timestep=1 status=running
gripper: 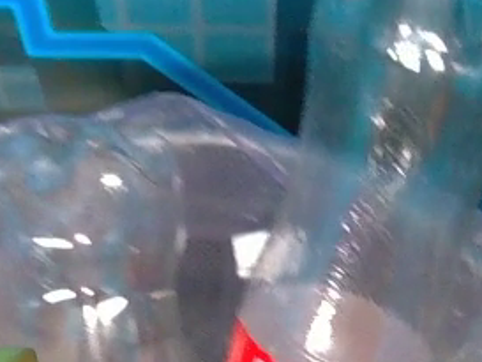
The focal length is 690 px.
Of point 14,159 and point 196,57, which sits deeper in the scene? Point 196,57.
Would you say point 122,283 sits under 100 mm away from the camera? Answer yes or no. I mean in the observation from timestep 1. No.
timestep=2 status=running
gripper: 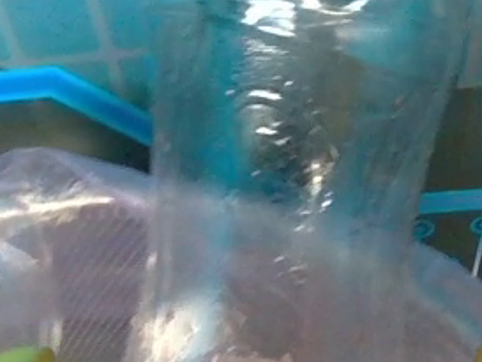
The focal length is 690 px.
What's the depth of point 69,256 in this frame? Approx. 208 mm.
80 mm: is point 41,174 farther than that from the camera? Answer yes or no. Yes.
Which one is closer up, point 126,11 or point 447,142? Point 126,11.
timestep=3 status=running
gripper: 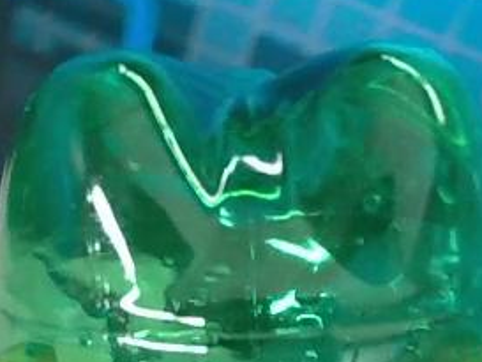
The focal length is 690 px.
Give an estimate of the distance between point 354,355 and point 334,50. Approx. 374 mm.
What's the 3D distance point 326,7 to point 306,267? Approx. 363 mm.
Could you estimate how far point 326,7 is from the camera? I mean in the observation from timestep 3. Approx. 415 mm.
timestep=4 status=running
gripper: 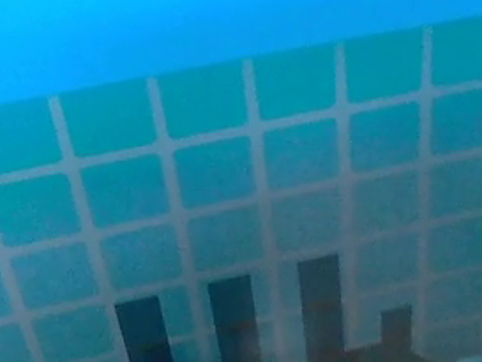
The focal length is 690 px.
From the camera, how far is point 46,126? Approx. 264 mm.
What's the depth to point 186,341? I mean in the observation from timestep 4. Approx. 338 mm.
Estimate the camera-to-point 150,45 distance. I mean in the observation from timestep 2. Approx. 278 mm.
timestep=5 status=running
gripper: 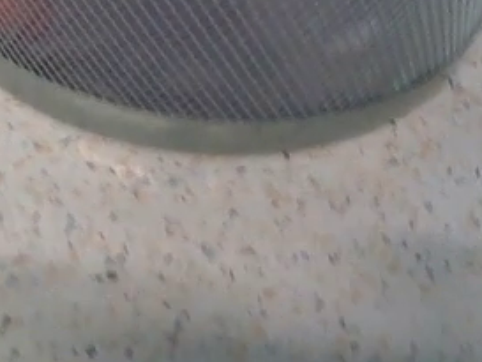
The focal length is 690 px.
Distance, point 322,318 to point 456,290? Approx. 39 mm.
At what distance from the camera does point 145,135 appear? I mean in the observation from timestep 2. Approx. 319 mm.
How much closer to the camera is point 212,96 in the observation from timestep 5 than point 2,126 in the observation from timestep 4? 83 mm.
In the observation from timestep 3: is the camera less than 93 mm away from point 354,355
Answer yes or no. Yes.
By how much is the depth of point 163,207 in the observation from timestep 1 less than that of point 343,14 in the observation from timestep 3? 141 mm.
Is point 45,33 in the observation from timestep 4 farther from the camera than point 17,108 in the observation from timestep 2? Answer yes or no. No.
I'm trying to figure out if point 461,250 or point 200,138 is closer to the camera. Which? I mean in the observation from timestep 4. Point 200,138.
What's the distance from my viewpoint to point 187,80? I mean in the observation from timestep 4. Approx. 266 mm.
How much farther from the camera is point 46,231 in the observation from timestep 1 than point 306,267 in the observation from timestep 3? 186 mm.
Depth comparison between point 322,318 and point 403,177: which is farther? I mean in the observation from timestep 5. Point 403,177.
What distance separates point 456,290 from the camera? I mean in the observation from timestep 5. Approx. 189 mm.
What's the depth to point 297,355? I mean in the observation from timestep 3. Approx. 70 mm.
